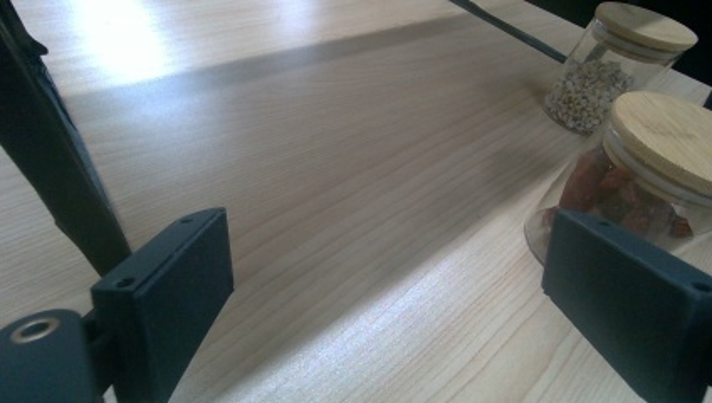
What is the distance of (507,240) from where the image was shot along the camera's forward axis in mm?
210

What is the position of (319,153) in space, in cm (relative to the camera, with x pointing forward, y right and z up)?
(23.5, -2.2, 3.0)

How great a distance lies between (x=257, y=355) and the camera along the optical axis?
149 millimetres

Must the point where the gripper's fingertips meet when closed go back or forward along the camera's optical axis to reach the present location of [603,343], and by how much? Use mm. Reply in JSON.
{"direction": "back", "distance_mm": 43}

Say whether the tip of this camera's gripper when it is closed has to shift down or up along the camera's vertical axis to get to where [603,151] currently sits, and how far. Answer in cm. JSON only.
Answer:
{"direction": "up", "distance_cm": 2.9}

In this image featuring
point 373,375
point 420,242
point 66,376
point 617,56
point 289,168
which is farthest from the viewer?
point 617,56

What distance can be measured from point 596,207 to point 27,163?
21.6 cm

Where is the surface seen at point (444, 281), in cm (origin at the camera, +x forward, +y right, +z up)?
(18.6, 4.6, -4.1)

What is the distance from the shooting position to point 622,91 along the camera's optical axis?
0.900 feet

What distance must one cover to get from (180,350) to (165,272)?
1.7 cm

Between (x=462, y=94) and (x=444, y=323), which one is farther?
(x=462, y=94)

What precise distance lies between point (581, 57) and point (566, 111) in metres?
0.042

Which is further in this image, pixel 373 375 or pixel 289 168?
pixel 289 168

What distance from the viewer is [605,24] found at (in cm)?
25.4

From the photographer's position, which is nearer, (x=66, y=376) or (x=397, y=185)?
(x=66, y=376)

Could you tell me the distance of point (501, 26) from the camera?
43.0 centimetres

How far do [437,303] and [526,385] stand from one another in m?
0.050

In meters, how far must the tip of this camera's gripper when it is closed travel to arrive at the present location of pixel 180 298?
0.062

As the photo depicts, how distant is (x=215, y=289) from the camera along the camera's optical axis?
0.088 metres

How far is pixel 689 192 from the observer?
139 millimetres

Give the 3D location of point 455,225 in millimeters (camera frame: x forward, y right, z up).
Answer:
(212, 59, -15)

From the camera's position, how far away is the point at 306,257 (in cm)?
18.3

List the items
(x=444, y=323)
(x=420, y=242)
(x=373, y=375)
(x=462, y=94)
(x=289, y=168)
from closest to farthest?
(x=373, y=375), (x=444, y=323), (x=420, y=242), (x=289, y=168), (x=462, y=94)

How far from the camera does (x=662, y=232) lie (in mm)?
155

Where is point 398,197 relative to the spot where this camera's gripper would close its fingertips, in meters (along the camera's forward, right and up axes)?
(0.107, 0.016, 0.009)

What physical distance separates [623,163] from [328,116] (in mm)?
178

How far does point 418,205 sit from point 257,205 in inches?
3.68
